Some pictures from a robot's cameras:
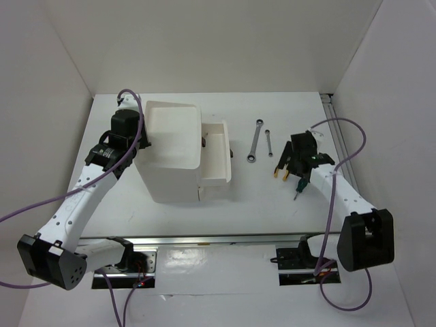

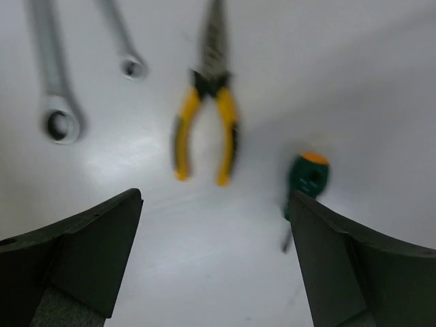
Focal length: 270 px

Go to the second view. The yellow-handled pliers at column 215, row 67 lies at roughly 23 centimetres from the camera.
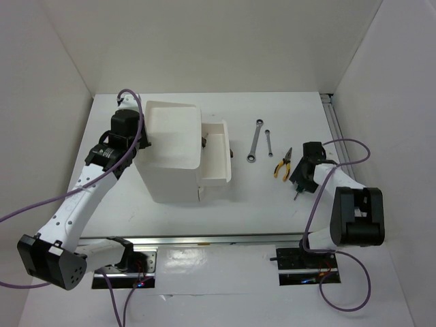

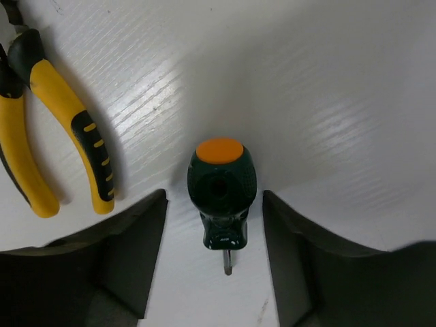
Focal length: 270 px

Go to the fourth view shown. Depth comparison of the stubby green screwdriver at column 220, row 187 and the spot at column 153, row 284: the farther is the spot at column 153, row 284.
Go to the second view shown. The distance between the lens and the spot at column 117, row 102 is 25 centimetres.
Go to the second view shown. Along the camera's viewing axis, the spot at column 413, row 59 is 22 centimetres out.
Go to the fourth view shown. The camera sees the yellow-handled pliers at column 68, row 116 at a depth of 13 centimetres.
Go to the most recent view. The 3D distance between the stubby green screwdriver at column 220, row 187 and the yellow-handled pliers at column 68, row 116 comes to 8 centimetres.
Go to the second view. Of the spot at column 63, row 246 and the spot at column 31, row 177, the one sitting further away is the spot at column 31, row 177.
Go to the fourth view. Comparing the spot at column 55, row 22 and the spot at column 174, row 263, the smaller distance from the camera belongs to the spot at column 55, row 22.
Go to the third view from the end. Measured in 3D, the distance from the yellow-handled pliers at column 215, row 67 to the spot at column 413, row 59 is 17 centimetres.
